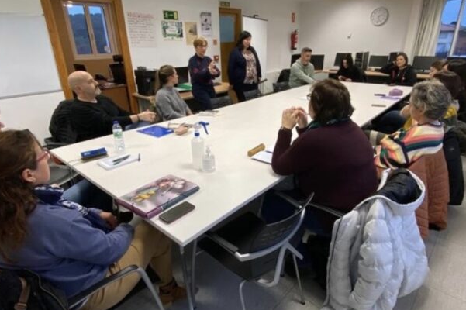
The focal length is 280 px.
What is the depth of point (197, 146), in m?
1.53
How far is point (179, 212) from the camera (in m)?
1.15
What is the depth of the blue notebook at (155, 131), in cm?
214.9
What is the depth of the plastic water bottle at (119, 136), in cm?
175.3
